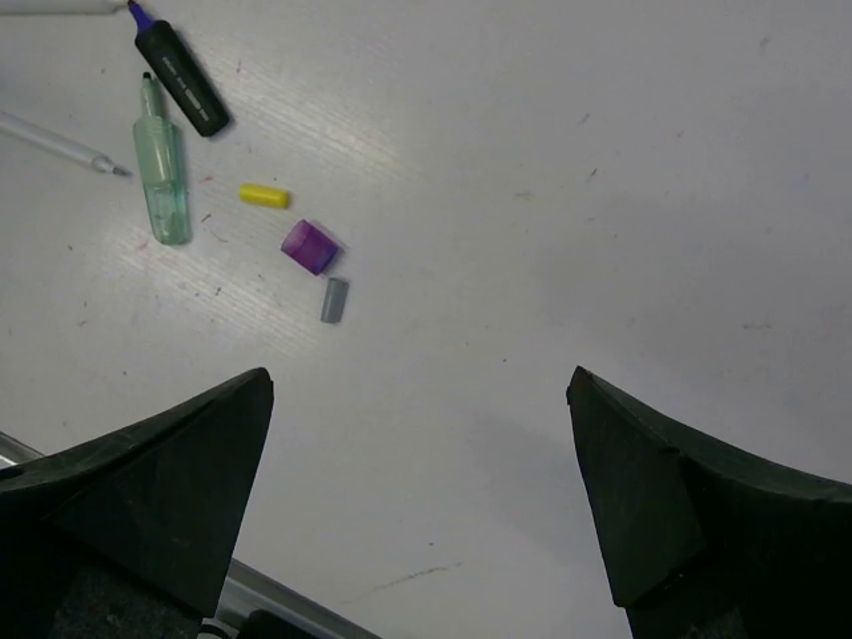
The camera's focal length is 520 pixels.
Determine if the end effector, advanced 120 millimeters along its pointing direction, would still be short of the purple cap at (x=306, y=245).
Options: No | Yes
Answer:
Yes
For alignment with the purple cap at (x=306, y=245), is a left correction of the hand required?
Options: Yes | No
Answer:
Yes
